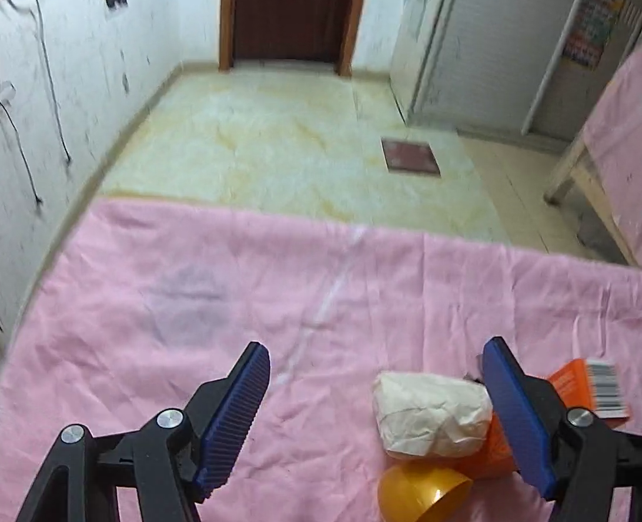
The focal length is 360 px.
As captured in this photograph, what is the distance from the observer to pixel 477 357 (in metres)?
0.196

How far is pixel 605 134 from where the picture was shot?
3.786ft

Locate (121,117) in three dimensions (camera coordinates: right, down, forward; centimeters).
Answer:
(-101.5, -68.8, 149.5)

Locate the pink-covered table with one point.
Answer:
(253, 278)

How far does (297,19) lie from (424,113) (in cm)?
109.4

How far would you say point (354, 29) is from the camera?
1998mm

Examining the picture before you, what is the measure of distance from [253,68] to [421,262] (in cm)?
247.3

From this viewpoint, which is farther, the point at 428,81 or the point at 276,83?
the point at 276,83

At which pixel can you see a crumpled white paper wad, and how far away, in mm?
[432, 412], 128 mm

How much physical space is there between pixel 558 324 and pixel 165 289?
263 millimetres

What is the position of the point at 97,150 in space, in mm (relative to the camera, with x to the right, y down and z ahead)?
(-1007, -470, 1324)

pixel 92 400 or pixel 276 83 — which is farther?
pixel 276 83

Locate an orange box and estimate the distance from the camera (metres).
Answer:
(585,384), 0.092 metres

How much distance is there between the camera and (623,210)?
107.7cm

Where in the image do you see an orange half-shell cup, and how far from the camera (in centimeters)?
[421,505], 11.4 centimeters

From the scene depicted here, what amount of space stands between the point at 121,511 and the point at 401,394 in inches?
5.91

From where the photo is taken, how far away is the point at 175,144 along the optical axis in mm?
1608

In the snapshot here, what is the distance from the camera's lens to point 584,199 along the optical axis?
4.790 feet

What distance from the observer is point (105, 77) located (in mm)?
1250

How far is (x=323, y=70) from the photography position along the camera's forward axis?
2.286m

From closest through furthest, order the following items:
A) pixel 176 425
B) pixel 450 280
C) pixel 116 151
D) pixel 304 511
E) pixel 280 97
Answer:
pixel 176 425 → pixel 304 511 → pixel 450 280 → pixel 116 151 → pixel 280 97
